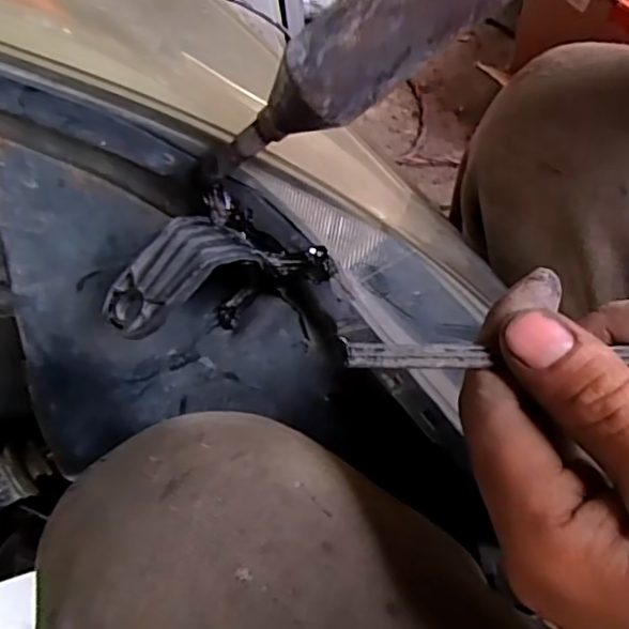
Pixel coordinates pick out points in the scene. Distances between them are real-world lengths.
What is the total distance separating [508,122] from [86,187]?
0.183 m

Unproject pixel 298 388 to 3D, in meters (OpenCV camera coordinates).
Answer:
(-0.006, 0.030, 0.253)

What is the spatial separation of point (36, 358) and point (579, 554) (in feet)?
0.731

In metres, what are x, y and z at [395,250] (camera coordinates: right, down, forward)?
(0.032, -0.025, 0.249)

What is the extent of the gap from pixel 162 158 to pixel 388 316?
4.31 inches

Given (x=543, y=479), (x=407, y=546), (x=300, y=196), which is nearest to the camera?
(x=543, y=479)

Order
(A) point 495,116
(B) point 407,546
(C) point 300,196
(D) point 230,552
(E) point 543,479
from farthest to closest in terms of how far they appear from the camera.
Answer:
(A) point 495,116 → (C) point 300,196 → (B) point 407,546 → (D) point 230,552 → (E) point 543,479

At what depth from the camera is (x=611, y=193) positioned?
25.0cm

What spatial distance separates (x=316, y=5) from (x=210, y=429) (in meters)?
0.957

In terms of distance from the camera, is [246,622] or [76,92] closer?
[246,622]

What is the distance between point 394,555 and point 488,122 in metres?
0.192

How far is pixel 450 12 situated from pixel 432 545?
6.84 inches

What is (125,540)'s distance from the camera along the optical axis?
0.594ft

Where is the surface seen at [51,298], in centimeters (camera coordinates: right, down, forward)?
(-11.2, -0.7, 27.0)

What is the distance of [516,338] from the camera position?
0.168 meters

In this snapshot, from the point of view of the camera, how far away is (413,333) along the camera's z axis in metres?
0.254

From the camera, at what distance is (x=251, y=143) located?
227mm

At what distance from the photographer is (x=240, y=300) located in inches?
10.12

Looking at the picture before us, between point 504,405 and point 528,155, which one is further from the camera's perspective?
point 528,155

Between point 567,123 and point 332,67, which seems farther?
point 567,123

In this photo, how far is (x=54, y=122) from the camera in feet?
0.838

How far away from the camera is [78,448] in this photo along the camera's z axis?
27.2cm

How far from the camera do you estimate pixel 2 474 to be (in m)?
0.388
